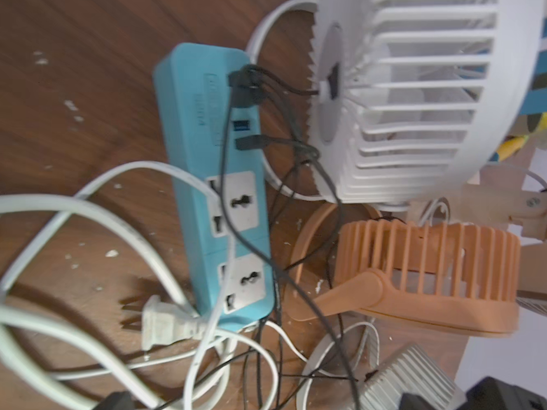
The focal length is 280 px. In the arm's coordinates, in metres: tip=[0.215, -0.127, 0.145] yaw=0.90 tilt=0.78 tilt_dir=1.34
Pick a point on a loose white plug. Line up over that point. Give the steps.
Loose white plug: pixel (162, 319)
Going straight down, the gripper lands at: (141, 287)
Offset right in the picture ≈ 0.005 m
Offset up in the picture ≈ -0.014 m
Picture right, in the arm's axes = (cos(yaw), sin(yaw)) = (cos(0.90), sin(0.90)) = (0.622, 0.783)
Picture up, in the arm's axes = (-sin(yaw), cos(yaw)) = (-0.783, 0.622)
Move = offset right * picture right + offset up * picture up = 0.005 * (0.622, 0.783) + (-0.014) * (-0.783, 0.622) = (0.014, -0.005) m
New position = tip + move = (0.215, -0.127) + (0.014, -0.005) = (0.229, -0.132) m
Length of the move = sqrt(0.014^2 + (-0.005)^2) = 0.015 m
Lined up before moving (within 0.02 m)? 0.015 < 0.02, so yes
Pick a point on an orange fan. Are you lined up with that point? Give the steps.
Orange fan: pixel (423, 268)
Going straight down, the gripper lands at: (141, 287)
Offset right in the picture ≈ 0.131 m
Offset up in the picture ≈ 0.013 m
Picture right, in the arm's axes = (cos(yaw), sin(yaw)) = (cos(0.90), sin(0.90)) = (0.622, 0.783)
Picture up, in the arm's axes = (-sin(yaw), cos(yaw)) = (-0.783, 0.622)
Move = offset right * picture right + offset up * picture up = 0.131 * (0.622, 0.783) + 0.013 * (-0.783, 0.622) = (0.071, 0.111) m
New position = tip + move = (0.215, -0.127) + (0.071, 0.111) = (0.286, -0.016) m
Length of the move = sqrt(0.071^2 + 0.111^2) = 0.132 m
Lined up (within 0.02 m)? 0.132 >= 0.02, so no
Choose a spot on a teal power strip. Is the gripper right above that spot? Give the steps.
Teal power strip: pixel (209, 213)
Going straight down, the gripper lands at: (141, 287)
Offset right in the picture ≈ 0.032 m
Offset up in the picture ≈ 0.046 m
Picture right, in the arm's axes = (cos(yaw), sin(yaw)) = (cos(0.90), sin(0.90)) = (0.622, 0.783)
Picture up, in the arm's axes = (-sin(yaw), cos(yaw)) = (-0.783, 0.622)
Move = offset right * picture right + offset up * picture up = 0.032 * (0.622, 0.783) + 0.046 * (-0.783, 0.622) = (-0.016, 0.054) m
New position = tip + move = (0.215, -0.127) + (-0.016, 0.054) = (0.199, -0.073) m
Length of the move = sqrt((-0.016)^2 + 0.054^2) = 0.056 m
Lined up (within 0.02 m)? 0.056 >= 0.02, so no
